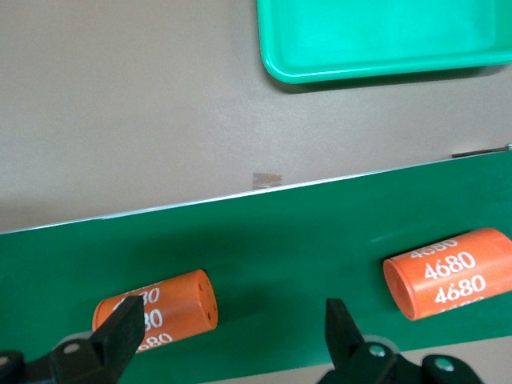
jaw tips to the green tray seen at (314, 40) forward along the gripper's pointing direction - 164 mm
jaw alignment to the green tray seen at (314, 40) - 68 mm right; 194 mm up
